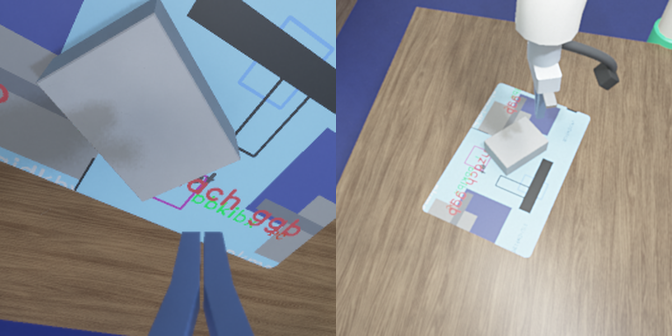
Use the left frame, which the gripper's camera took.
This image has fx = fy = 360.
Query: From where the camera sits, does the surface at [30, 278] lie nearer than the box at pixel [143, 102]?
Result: No
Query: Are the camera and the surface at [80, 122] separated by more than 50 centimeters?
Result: No
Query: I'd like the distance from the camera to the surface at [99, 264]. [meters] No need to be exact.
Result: 0.33
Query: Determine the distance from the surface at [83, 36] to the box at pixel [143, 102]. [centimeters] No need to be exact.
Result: 5
